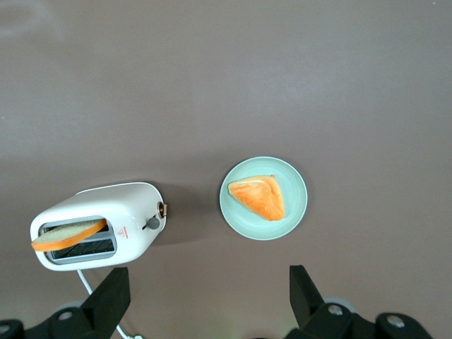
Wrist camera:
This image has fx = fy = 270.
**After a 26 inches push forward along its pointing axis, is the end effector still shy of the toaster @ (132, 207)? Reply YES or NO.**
NO.

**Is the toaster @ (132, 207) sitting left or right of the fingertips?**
left

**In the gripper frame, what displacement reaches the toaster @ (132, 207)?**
Left 6.9 inches / down 2.5 inches / forward 14.0 inches.

